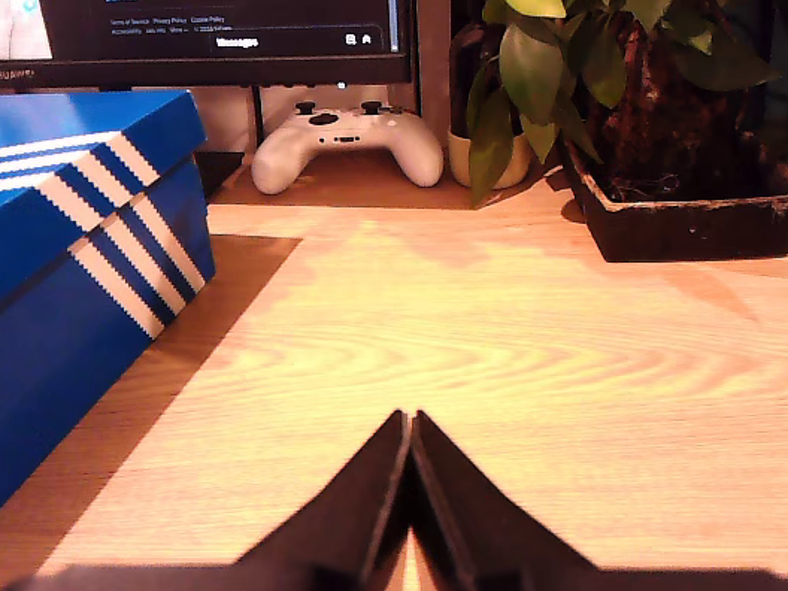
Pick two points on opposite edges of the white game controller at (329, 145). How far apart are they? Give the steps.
Actual span ≈ 14.6 cm
Edge pixels: (257, 149), (436, 140)
Span in pixels = sqrt((436 - 257)^2 + (149 - 140)^2) = 179 px
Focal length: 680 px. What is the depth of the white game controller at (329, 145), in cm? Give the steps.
Distance = focal length * actual span / span in pixels = 680 * 14.6 / 179 = 55.5 cm
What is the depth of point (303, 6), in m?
0.414
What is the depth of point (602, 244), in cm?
43.6
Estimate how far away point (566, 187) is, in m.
0.536
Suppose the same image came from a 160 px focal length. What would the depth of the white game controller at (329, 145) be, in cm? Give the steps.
Distance = focal length * actual span / span in pixels = 160 * 14.6 / 179 = 13.1 cm
